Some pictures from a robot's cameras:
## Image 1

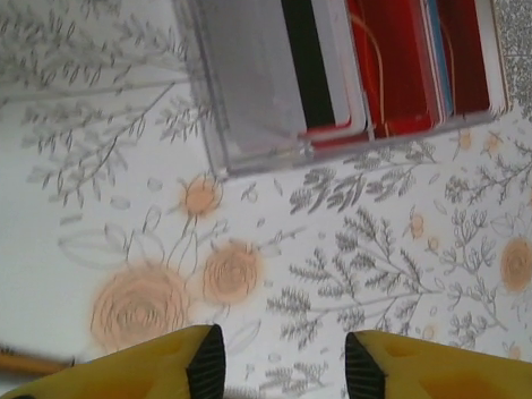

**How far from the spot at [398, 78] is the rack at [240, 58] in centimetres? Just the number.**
6.7

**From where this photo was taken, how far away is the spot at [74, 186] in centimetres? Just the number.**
17.5

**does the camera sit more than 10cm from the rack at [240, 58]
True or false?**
True.

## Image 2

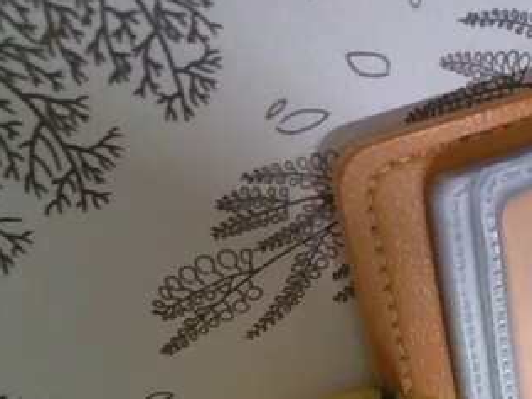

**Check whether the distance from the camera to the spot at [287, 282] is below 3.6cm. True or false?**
False.

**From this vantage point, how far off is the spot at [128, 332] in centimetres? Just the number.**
8.2

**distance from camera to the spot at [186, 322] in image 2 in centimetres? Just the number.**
8.4

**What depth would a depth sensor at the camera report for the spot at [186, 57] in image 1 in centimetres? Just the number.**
19.3

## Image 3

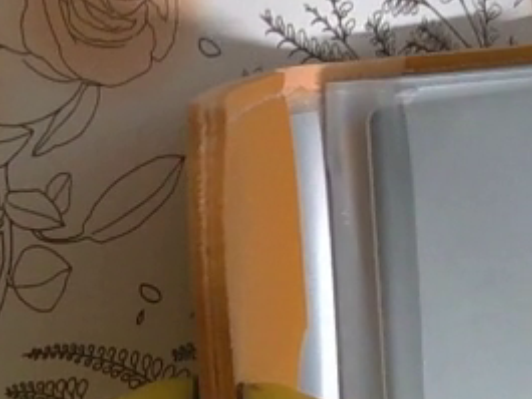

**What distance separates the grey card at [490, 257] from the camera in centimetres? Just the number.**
14.9

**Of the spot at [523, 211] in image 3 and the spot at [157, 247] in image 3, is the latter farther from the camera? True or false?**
False.

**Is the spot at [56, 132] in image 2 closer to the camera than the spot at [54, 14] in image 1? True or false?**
True.

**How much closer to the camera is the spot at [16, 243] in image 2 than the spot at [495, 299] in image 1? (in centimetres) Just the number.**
22.0

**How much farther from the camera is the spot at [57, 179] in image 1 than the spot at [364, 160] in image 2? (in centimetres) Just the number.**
9.4

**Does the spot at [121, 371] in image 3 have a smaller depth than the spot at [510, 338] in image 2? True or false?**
False.

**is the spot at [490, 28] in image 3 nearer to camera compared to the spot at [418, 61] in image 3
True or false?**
False.

